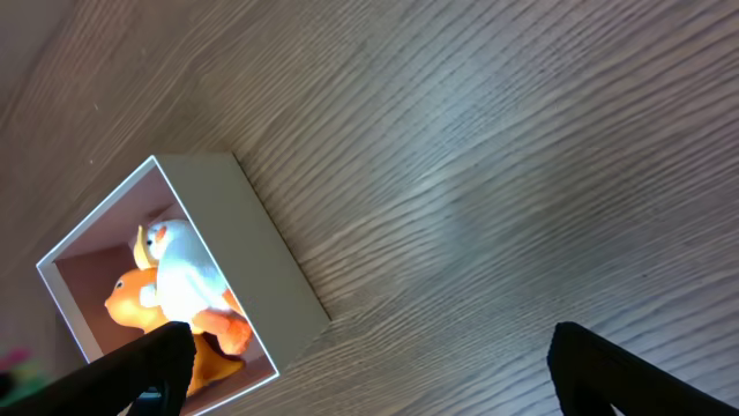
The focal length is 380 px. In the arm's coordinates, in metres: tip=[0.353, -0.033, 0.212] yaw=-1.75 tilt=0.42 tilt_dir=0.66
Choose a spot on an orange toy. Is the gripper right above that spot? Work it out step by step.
Orange toy: at (214, 368)
Going straight down, the gripper lands at: (453, 210)
Offset right in the image ≈ -0.217 m
Offset up in the image ≈ -0.163 m
Image right, in the arm's axes = (cos(yaw), sin(yaw)) = (cos(-1.75), sin(-1.75)) = (-0.178, -0.984)
Image up, in the arm's axes = (-sin(yaw), cos(yaw)) = (0.984, -0.178)
Move = offset right × image right + offset up × image up = -0.217 × (-0.178, -0.984) + (-0.163) × (0.984, -0.178) = (-0.122, 0.243) m
Goal = tip + move = (0.353, -0.033) + (-0.122, 0.243) = (0.231, 0.210) m
Distance to move = √((-0.122)² + 0.243²) = 0.272 m
Lined up (within 0.02 m)? 0.272 ≥ 0.02, so no
